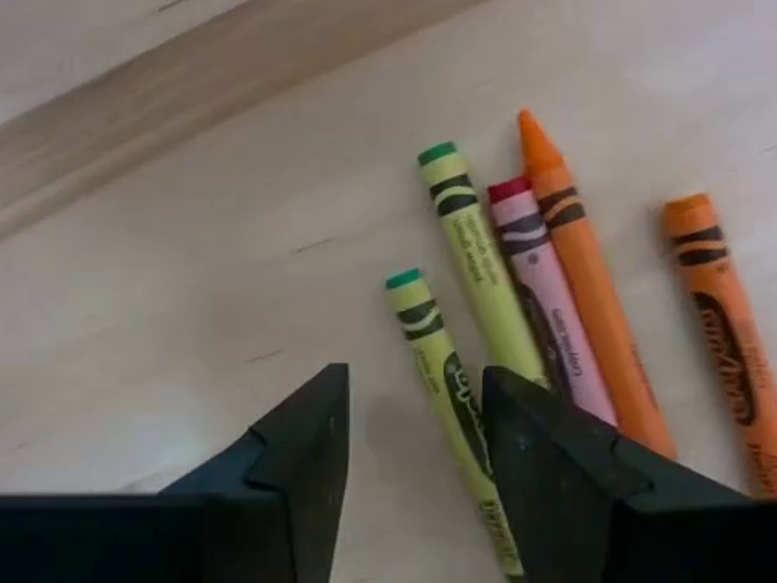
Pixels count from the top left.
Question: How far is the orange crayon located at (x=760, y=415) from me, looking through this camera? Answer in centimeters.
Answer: It's about 10.4 cm away.

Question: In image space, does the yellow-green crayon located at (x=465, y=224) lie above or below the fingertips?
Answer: The yellow-green crayon located at (x=465, y=224) appears above the fingertips in the image.

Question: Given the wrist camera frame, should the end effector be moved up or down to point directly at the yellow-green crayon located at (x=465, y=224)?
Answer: Up, in the camera frame.

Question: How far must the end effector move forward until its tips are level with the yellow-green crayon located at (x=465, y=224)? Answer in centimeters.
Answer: 0.7 cm in the pointing direction.

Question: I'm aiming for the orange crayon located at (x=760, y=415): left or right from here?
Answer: Right, that's it.

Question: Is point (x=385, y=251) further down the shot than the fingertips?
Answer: No.

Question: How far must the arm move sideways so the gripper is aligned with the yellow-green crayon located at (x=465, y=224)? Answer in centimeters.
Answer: 0.9 cm to the right, roughly.

